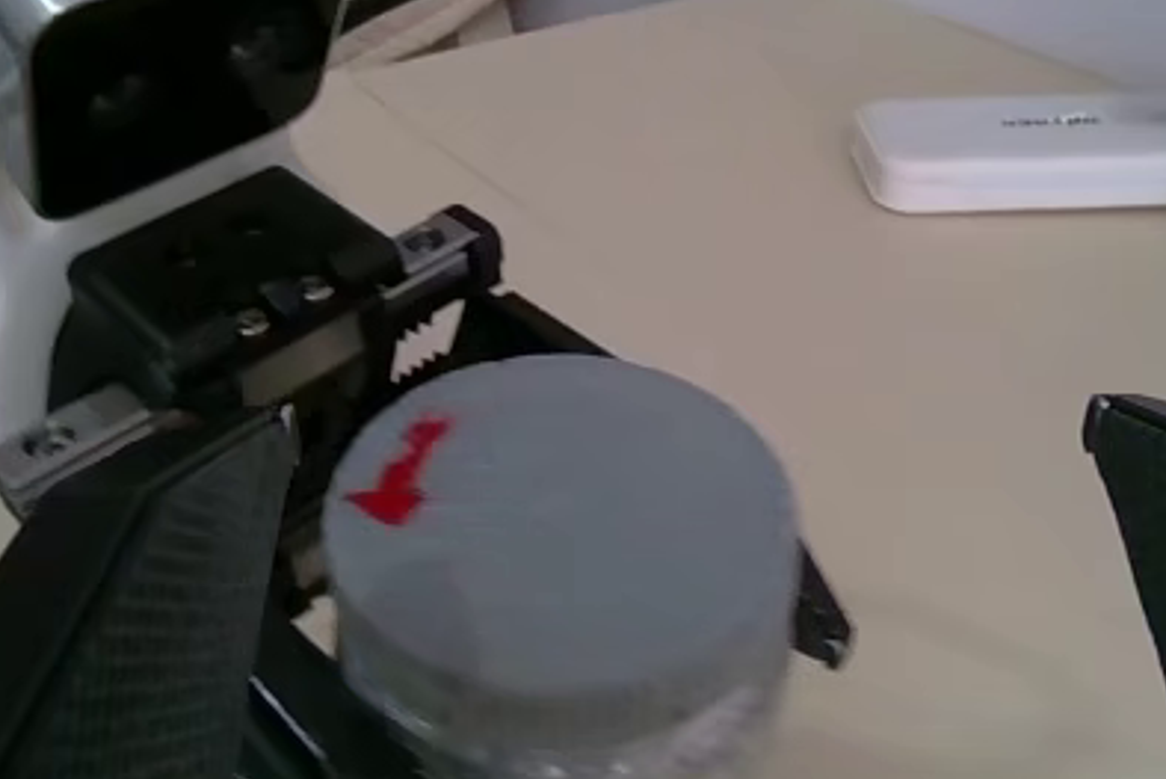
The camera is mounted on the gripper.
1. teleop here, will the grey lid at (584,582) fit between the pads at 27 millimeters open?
No.
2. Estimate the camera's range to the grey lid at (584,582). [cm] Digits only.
11.6
